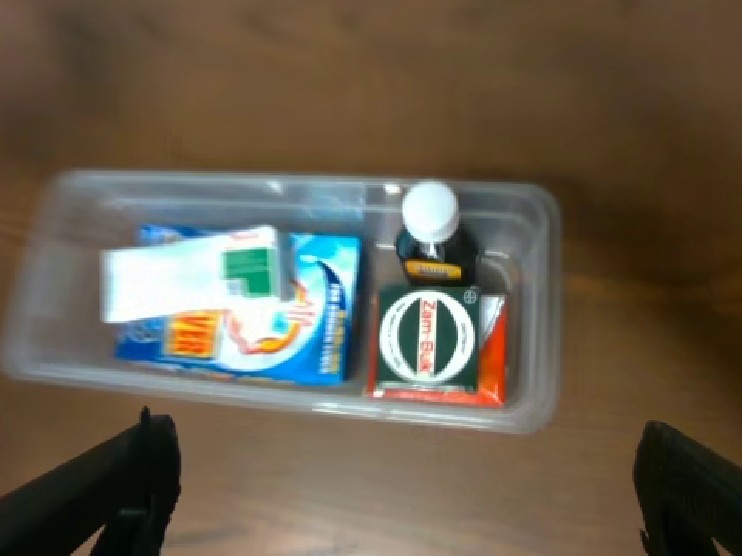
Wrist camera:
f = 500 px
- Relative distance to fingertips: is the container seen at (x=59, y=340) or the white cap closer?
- The white cap.
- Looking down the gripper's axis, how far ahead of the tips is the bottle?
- 20.6 cm.
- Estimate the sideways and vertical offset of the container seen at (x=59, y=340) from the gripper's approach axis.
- 22.7 cm left / 10.1 cm down.
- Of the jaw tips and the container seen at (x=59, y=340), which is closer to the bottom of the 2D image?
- The jaw tips.
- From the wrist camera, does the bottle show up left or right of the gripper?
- Right.
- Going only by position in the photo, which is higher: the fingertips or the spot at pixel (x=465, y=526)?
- The fingertips.
